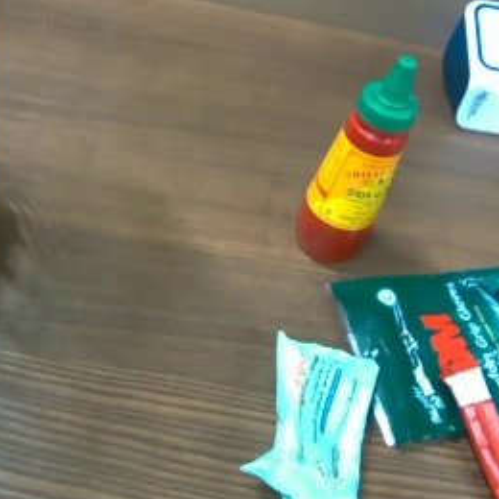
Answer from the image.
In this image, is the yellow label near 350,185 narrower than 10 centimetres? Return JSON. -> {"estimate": true}
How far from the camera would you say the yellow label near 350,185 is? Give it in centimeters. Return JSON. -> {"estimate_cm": 46.2}
